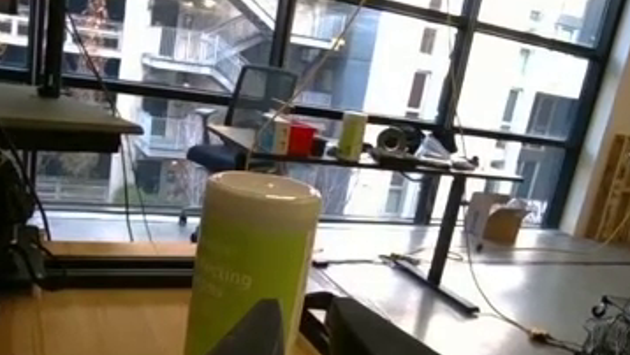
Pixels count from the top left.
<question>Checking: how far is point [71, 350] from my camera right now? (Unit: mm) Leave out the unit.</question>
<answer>566</answer>
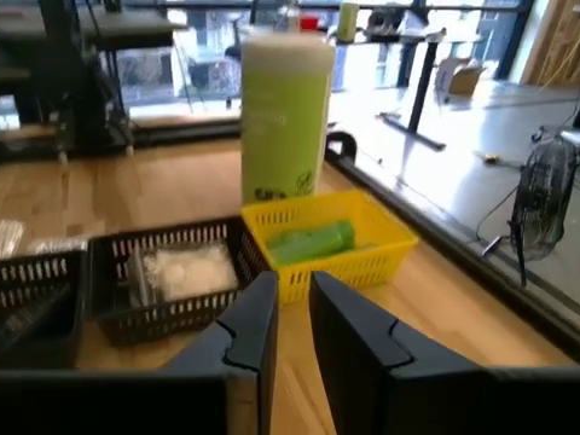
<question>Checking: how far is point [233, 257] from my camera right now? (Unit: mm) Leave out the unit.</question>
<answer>410</answer>
